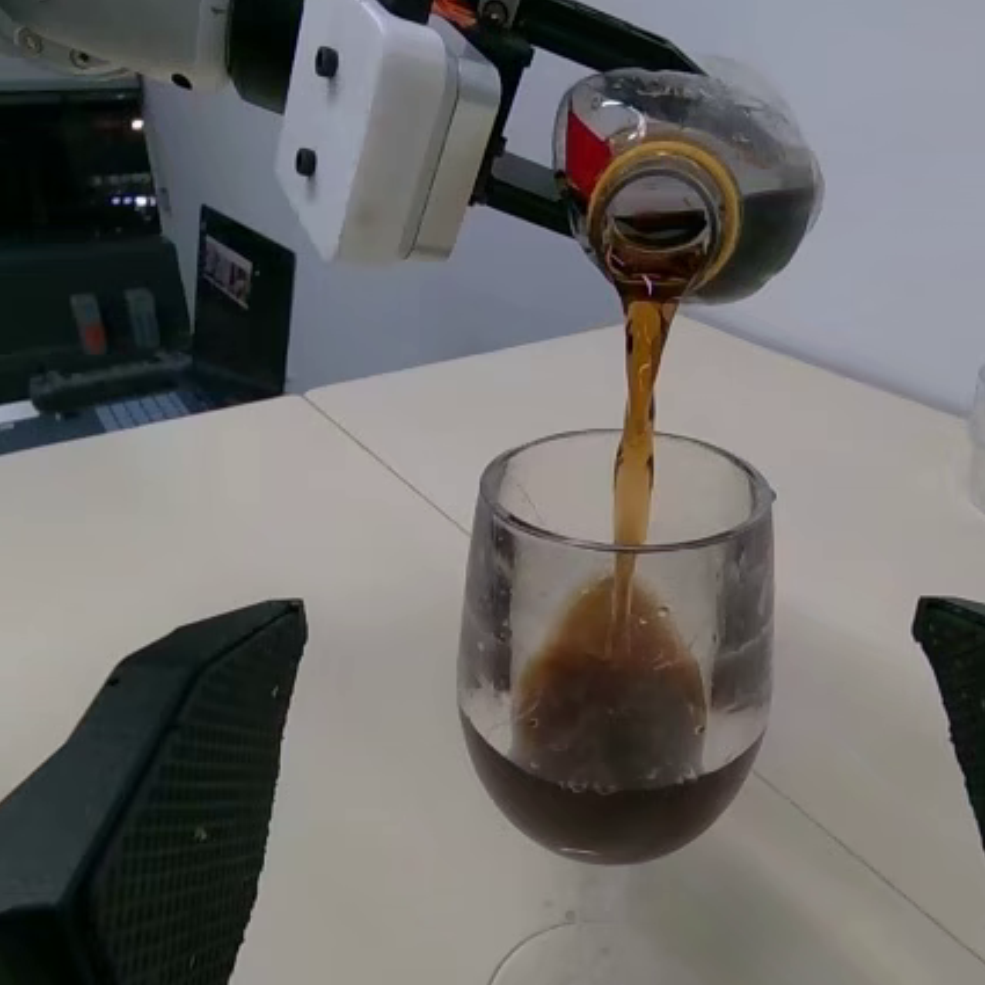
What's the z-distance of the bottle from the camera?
Roughly 17 cm from the viewpoint.

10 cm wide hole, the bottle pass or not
yes

